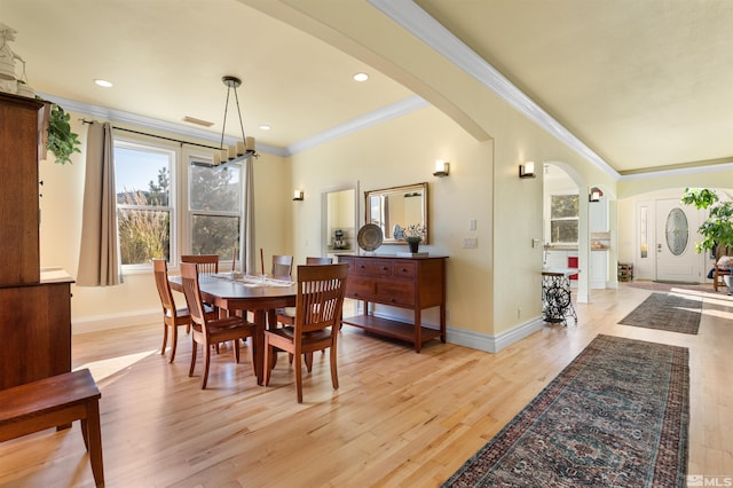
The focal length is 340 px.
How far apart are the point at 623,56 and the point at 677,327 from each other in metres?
3.69

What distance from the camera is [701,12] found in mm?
2410

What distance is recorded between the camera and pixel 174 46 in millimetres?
2961

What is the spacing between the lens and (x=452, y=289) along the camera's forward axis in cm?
381

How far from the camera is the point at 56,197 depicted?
414 cm

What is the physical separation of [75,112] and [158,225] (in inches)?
65.2

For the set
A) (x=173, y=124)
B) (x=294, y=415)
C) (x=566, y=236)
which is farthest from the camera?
(x=566, y=236)

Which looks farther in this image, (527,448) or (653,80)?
(653,80)

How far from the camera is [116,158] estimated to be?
461 cm

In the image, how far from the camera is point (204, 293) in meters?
2.77

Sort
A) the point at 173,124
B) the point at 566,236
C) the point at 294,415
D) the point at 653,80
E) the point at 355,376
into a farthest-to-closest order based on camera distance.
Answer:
the point at 566,236 → the point at 173,124 → the point at 653,80 → the point at 355,376 → the point at 294,415

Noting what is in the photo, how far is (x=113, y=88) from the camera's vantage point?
381 cm

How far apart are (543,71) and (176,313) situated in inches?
167

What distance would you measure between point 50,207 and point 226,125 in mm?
2372

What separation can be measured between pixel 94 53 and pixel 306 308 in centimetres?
308

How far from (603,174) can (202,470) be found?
822 centimetres

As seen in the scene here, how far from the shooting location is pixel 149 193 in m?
4.86

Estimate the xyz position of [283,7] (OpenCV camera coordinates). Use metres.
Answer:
(-0.43, -1.24, 1.77)

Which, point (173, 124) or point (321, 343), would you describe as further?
point (173, 124)

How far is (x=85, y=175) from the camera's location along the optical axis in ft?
13.9

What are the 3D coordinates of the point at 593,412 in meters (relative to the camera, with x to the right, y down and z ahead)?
(1.53, 1.14, 2.28)

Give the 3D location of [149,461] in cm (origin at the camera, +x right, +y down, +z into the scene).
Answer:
(-114, 114, 177)

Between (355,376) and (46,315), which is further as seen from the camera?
(355,376)
